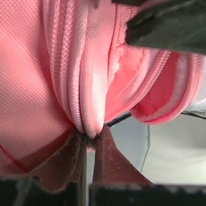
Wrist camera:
Question: Are the camera and the zip at pixel (91, 134) separated by more than 29 cm?
Answer: no

Question: Tell me how much more distant the spot at pixel (174, 172) is than the spot at pixel (81, 21). Round it.
Answer: roughly 122 cm

Question: At what distance from the camera does the spot at pixel (55, 122) appear? Round it.
Answer: roughly 12 cm

Question: Could you work out the distance between the spot at pixel (55, 122) and the zip at pixel (91, 134)? Round it.
Answer: roughly 2 cm

Question: Estimate how far from the lens the spot at pixel (75, 140) is. Round it.
Answer: roughly 11 cm

Question: Which of the two, the spot at pixel (197, 141) or the spot at pixel (73, 107), is further from the camera?
Answer: the spot at pixel (197, 141)

Question: From where this photo was taken, how far away is the spot at pixel (89, 136)? Round it.
Answer: roughly 12 cm

